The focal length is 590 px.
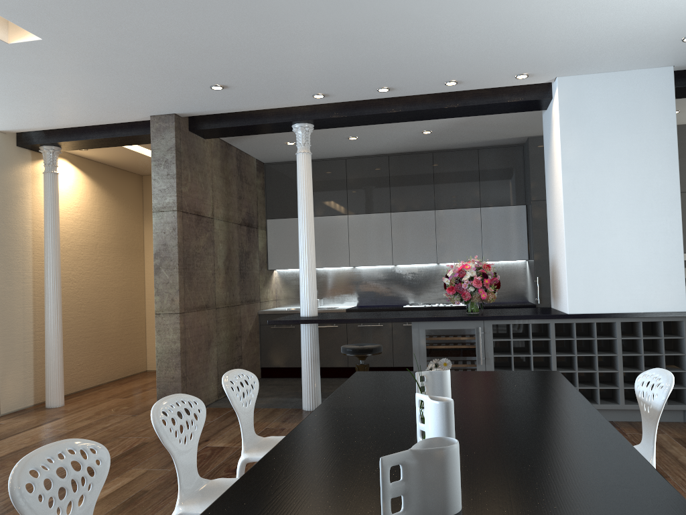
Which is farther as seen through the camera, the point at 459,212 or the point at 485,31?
the point at 459,212

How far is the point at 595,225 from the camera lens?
509cm

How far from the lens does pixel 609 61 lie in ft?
15.8

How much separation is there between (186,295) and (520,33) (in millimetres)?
3869

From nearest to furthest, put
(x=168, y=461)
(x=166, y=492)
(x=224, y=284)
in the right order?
(x=166, y=492), (x=168, y=461), (x=224, y=284)

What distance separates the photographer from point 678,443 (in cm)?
441

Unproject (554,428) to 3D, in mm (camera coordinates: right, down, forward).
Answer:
(778, 630, 2188)

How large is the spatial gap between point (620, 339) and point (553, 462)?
3.69 meters

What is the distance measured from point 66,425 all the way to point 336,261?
3955 millimetres

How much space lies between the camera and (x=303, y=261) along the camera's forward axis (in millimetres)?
6009

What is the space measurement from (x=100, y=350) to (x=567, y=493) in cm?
747

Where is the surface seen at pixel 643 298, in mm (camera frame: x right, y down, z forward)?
(2527, 341, 4996)

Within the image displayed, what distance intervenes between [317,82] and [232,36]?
114 centimetres

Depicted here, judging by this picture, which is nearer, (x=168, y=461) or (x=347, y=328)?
(x=168, y=461)

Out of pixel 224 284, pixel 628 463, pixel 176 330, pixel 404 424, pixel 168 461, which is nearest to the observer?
pixel 628 463

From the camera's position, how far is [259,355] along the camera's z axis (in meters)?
8.00

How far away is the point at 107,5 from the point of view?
357 cm

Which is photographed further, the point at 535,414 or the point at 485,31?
the point at 485,31

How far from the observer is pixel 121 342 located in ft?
27.6

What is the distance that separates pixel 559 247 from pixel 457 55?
201 cm

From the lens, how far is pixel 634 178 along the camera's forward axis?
16.5 ft

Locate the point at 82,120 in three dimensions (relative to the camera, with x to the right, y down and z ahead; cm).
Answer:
(-264, -139, 601)

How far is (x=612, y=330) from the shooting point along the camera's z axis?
205 inches
